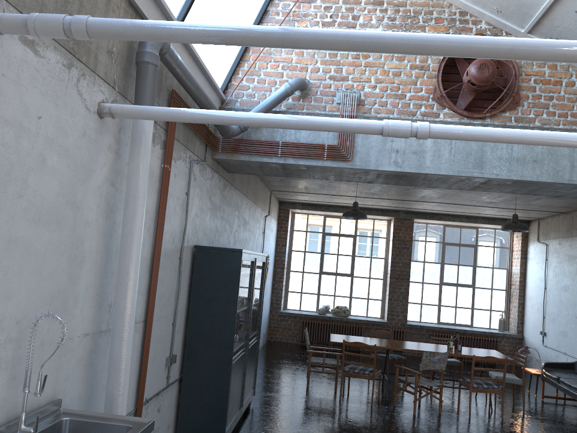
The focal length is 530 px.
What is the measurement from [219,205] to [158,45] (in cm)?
367

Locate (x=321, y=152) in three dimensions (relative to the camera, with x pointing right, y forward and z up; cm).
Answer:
(41, 662, 79)

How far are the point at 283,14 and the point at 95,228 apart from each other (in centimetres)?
447

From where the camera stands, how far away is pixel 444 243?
15.3 m

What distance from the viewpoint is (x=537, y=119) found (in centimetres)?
657

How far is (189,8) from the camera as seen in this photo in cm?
496

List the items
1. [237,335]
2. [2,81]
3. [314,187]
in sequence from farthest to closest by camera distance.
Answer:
[314,187]
[237,335]
[2,81]

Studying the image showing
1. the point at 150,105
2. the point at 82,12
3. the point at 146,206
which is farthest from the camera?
the point at 146,206

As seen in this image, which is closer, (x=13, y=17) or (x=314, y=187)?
(x=13, y=17)

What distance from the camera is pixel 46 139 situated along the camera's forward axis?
2961 mm

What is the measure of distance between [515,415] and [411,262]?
6.14m

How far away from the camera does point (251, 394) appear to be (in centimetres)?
786

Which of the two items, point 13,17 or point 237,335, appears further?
point 237,335

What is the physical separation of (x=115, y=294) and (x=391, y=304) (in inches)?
462

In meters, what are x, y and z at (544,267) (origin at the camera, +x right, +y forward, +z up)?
(6.30, 13.11, -1.26)

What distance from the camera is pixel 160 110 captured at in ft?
11.6

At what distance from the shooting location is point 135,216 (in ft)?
12.2

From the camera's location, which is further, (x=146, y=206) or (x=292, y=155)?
(x=292, y=155)

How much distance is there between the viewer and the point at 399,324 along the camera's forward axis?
14.5m

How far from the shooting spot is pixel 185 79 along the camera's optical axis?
4.65 metres

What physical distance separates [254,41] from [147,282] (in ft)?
10.2

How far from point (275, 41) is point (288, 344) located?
12.9m

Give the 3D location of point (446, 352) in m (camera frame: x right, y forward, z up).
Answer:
(2.52, 8.47, -2.17)
